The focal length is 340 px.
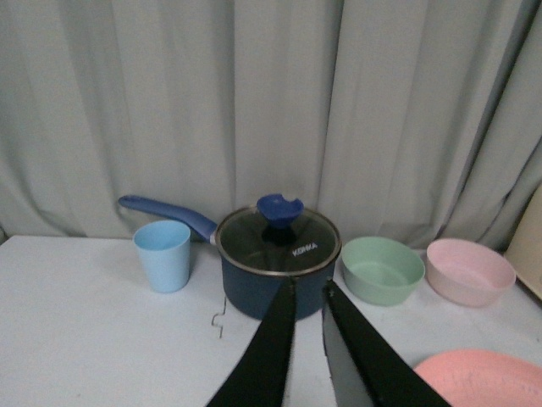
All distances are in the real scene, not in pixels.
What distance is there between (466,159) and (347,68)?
0.22m

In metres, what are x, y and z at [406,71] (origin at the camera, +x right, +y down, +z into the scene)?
(0.166, -0.168, 0.411)

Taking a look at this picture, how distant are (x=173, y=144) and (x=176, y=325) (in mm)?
243

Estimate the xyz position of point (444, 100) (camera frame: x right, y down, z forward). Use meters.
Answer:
(0.231, -0.144, 0.446)

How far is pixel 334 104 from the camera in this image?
1.416ft

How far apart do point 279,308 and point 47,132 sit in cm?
50.2

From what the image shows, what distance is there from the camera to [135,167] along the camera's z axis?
1.629 feet

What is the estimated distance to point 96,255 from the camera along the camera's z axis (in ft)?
1.83

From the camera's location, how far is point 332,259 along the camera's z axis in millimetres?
418

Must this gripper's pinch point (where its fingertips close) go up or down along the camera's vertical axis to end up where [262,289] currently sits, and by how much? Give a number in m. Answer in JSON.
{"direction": "down", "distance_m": 0.075}

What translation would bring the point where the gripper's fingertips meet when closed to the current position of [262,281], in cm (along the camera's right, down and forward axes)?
(-1.9, 6.4, 29.4)

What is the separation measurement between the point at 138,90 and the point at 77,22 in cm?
9.6

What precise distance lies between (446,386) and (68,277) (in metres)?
0.52

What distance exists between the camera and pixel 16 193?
518 millimetres

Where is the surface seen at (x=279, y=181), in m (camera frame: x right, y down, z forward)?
(0.012, -0.040, 0.504)

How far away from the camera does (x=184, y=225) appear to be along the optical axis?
1.605ft

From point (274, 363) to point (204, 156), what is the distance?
441 mm

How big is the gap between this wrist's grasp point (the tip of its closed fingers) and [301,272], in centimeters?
29.6

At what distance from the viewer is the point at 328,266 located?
41.1 centimetres

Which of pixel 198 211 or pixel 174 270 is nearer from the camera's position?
pixel 174 270

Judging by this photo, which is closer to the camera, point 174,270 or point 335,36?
point 335,36

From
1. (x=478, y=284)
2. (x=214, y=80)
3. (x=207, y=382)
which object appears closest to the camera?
(x=207, y=382)

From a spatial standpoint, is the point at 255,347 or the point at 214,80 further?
the point at 214,80

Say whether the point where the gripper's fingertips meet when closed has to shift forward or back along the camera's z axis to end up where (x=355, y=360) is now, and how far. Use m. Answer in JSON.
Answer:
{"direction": "back", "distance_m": 0.032}

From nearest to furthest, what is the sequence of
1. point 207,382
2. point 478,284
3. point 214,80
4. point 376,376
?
1. point 376,376
2. point 207,382
3. point 214,80
4. point 478,284

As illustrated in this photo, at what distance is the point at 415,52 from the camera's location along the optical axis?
40.0cm

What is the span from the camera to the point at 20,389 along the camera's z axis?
14.01 inches
